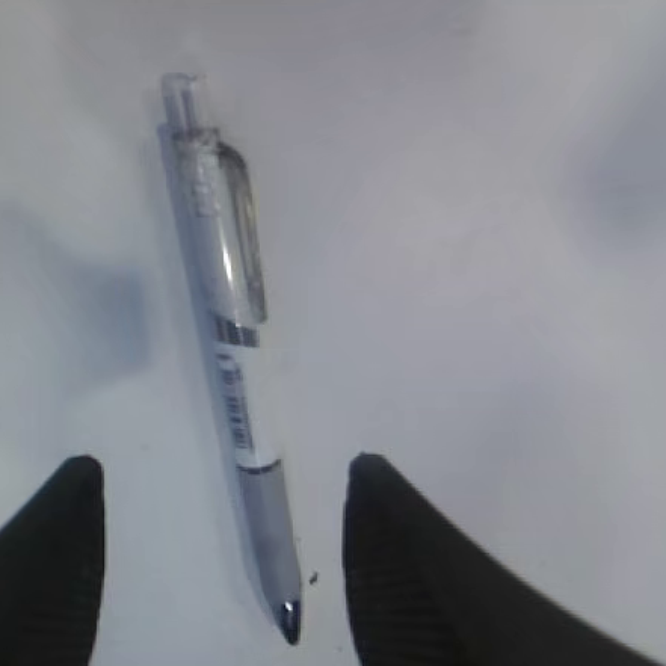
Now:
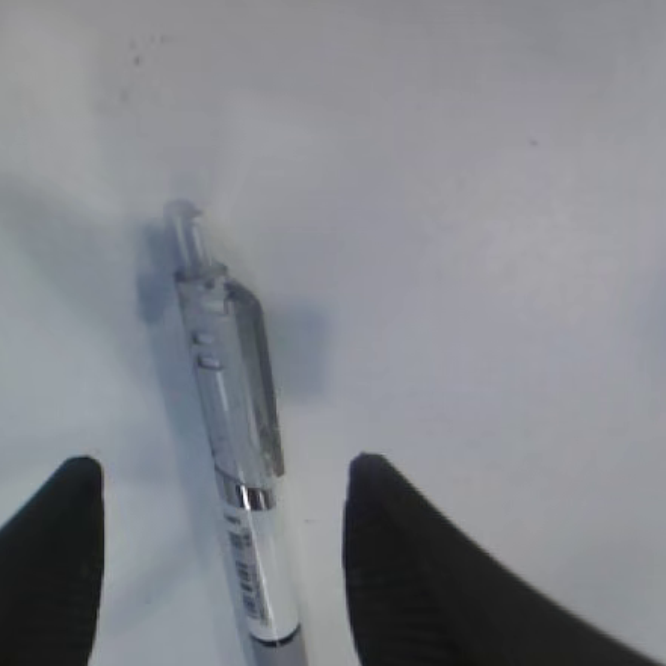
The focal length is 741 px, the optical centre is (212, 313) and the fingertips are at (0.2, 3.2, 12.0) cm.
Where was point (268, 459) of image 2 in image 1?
[254, 309]
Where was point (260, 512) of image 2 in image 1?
[248, 349]
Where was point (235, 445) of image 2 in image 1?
[226, 285]
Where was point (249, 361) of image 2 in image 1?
[238, 215]
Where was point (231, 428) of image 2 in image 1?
[223, 269]
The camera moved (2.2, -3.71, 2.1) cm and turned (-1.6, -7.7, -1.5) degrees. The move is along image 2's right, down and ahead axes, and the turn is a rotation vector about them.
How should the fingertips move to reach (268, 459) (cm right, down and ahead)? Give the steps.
In image 1: (254, 309)
Lens distortion: small
With the camera's turn undone = (254, 309) rotated by (1.6, 7.7, 1.5) degrees = (356, 290)
Disparity in y = 290 - 459 = -169 px
Pixels from centre = 290 - 313 = -23 px
Depth = (focal length × move down - pixels from centre × move ahead) / disparity = (741 × (-3.71) - (-23) × 2.1) / (-169) = (-2749.11 - (-48.3)) / (-169) = -2700.81 / (-169) = 16.0 cm
Right of the camera = (x - centre x) × depth / focal length = (268 - 212) × 16.0 / 741 = 1.2 cm
Down from the camera = (y - centre y) × depth / focal length = (459 - 313) × 16.0 / 741 = 3.2 cm
Offset = (right, down, depth) - fingertips = (1.2, 3.2, 16.0) - (0.2, 3.2, 12.0) = (1.0, 0.0, 4.0) cm
Between the fingers? no
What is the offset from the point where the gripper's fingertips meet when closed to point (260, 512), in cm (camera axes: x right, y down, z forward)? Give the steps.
In image 1: (248, 349)
Lens distortion: small
With the camera's turn undone = (248, 349) rotated by (1.6, 7.7, 1.5) degrees = (348, 331)
Disparity in y = 331 - 512 = -181 px
Pixels from centre = 331 - 313 = 18 px
Depth = (focal length × move down - pixels from centre × move ahead) / disparity = (741 × (-3.71) - 18 × 2.1) / (-181) = (-2749.11 - 37.8) / (-181) = -2786.91 / (-181) = 15.4 cm
Right of the camera = (x - centre x) × depth / focal length = (260 - 212) × 15.4 / 741 = 1.0 cm
Down from the camera = (y - centre y) × depth / focal length = (512 - 313) × 15.4 / 741 = 4.1 cm
Offset = (right, down, depth) - fingertips = (1.0, 4.1, 15.4) - (0.2, 3.2, 12.0) = (0.8, 0.9, 3.4) cm
Between the fingers? no
